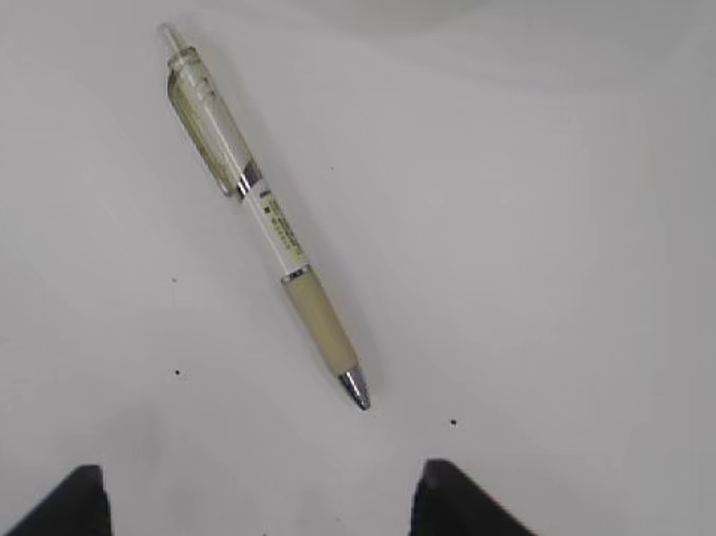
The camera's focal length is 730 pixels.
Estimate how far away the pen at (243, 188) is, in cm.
25.3
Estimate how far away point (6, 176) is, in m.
0.258
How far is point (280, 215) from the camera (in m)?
0.252
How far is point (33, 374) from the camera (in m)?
0.264
